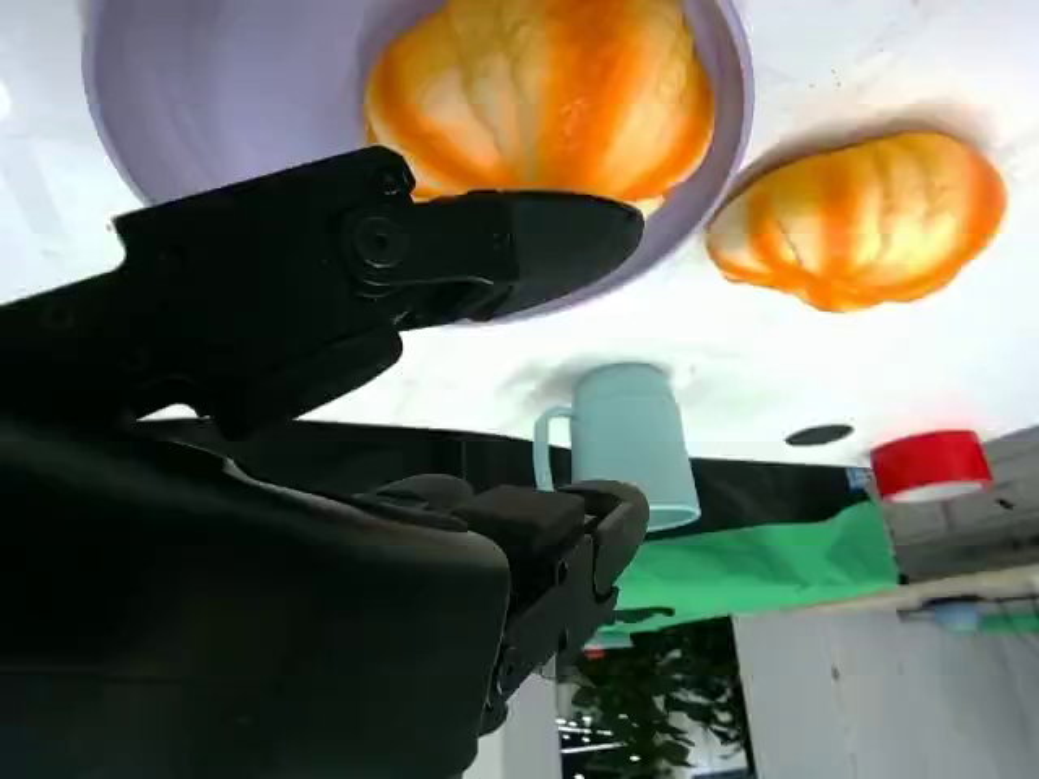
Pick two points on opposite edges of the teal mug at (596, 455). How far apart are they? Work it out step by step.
True size ≈ 9.5 cm
Endpoints: (535, 468), (681, 438)
Apparent size = sqrt((681 - 535)^2 + (468 - 438)^2) = 149 px
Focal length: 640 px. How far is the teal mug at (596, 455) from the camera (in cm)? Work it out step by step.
Depth = focal length * true size / apparent size = 640 * 9.5 / 149 = 40.8 cm
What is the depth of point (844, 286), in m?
0.256
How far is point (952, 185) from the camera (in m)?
0.221
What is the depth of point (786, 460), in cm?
63.7
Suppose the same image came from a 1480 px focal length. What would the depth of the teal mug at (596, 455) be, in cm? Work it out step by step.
Depth = focal length * true size / apparent size = 1480 * 9.5 / 149 = 94.4 cm
